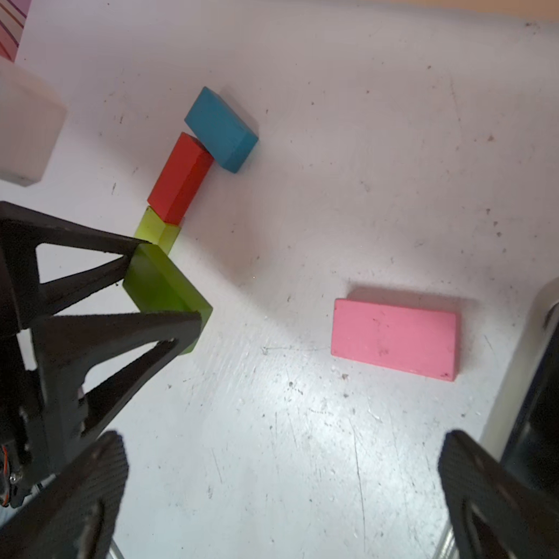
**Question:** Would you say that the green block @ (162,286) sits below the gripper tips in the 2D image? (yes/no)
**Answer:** No.

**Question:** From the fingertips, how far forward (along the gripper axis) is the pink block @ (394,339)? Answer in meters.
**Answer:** Counting only the direction the gripper points, the pink block @ (394,339) is ahead of the jaw tips by 0.077m.

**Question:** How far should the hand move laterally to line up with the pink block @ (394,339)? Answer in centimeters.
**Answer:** I need to move sideways to line up with the pink block @ (394,339), and the move is 5.1cm right.

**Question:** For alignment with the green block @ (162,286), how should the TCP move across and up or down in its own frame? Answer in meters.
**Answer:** The in-plane displacement from the gripper axis to the green block @ (162,286) amounts to 0.072m left and 0.022m down.

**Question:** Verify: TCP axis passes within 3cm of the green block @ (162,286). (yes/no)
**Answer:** no

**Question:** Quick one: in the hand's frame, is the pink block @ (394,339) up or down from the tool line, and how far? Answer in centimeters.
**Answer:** For the arm to point straight at the pink block @ (394,339), its up/down shift in the gripper's own frame is 3.0cm down.

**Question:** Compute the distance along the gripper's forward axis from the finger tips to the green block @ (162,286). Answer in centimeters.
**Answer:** Counting only the direction the gripper points, the green block @ (162,286) is ahead of the jaw tips by 10.8cm.

